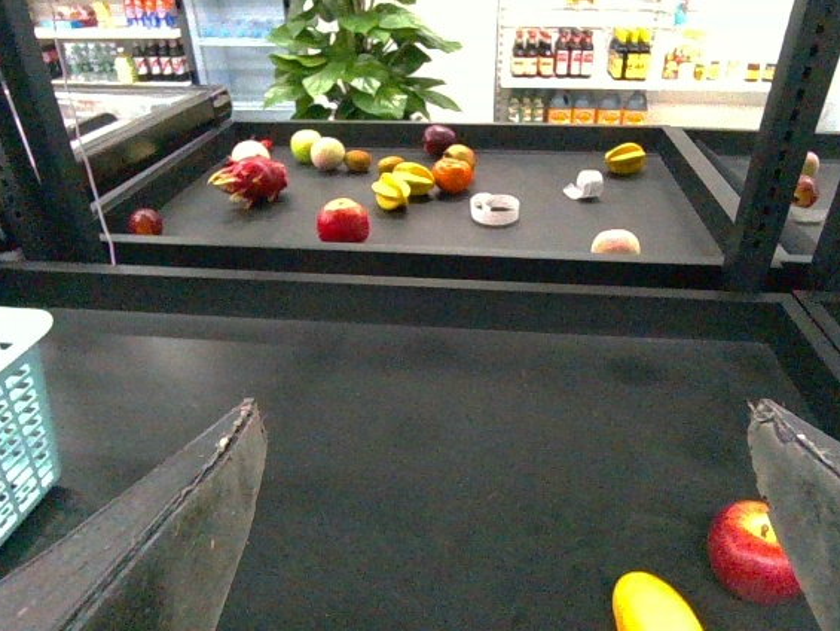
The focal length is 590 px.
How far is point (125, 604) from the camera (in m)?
0.065
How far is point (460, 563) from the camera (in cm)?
54.6
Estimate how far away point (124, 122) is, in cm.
129.2
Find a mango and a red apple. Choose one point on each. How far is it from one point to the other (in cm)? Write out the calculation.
Mango: at (656, 604), depth ≈ 46.5 cm
Red apple: at (745, 549), depth ≈ 49.5 cm
Offset in the image plane ≈ 9.1 cm
Depth offset = 49.5 - 46.5 = 3.0 cm
Distance = sqrt(offset in the image plane^2 + depth offset^2) = sqrt(9.1^2 + 3.0^2) = 9.6 cm
